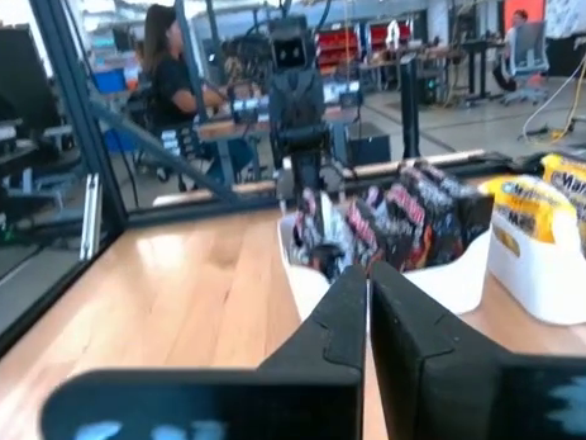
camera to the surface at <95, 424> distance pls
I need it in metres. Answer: 0.039 metres.
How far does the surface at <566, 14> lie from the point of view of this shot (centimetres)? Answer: 396.7 centimetres.
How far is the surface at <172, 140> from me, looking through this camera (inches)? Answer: 81.9 inches.
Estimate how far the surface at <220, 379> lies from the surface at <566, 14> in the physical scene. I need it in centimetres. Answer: 524.6 centimetres.
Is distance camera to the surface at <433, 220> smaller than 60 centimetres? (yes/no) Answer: Yes.
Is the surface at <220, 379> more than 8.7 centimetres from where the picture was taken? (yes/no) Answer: No.
